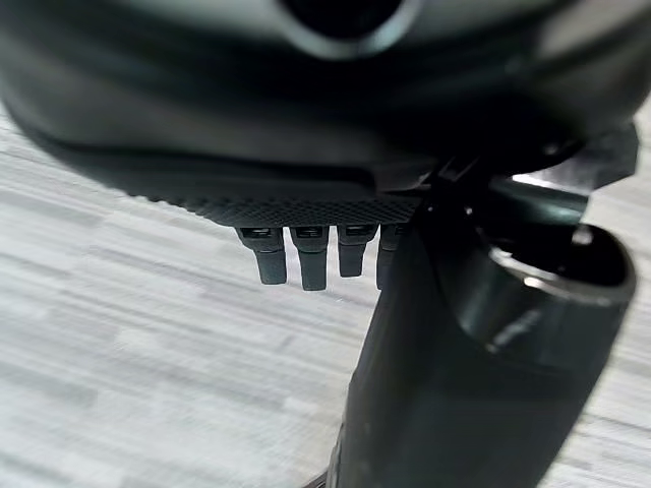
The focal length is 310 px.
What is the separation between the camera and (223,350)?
0.58 metres

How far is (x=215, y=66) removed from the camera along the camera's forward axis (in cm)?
4.9

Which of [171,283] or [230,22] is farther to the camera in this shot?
[171,283]

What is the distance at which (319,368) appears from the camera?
57.7cm

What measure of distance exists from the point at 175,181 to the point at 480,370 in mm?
76

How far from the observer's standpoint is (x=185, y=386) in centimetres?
56.1

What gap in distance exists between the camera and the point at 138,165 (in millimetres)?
62

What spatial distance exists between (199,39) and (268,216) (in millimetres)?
47

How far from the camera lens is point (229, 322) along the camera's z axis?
59.9 centimetres

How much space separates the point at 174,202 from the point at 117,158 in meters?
0.02

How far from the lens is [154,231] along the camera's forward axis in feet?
2.13

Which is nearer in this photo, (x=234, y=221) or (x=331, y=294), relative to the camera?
(x=234, y=221)

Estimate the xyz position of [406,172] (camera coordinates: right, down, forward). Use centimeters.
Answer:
(1.4, -1.7, 6.3)

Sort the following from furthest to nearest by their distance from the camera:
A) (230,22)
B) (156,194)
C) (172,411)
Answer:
(172,411), (156,194), (230,22)

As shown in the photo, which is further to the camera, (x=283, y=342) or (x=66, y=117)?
(x=283, y=342)

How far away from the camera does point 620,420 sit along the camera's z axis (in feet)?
1.95

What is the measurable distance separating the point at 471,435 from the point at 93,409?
69.9 centimetres

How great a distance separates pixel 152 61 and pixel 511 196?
67 millimetres

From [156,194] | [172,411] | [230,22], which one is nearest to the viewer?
[230,22]

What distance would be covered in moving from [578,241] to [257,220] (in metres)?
0.08

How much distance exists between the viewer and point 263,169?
0.210 ft

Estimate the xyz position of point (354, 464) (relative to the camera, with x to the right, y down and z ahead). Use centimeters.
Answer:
(0.5, 6.9, 10.4)

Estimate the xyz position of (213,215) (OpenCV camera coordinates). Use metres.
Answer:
(-0.035, -0.011, 0.085)
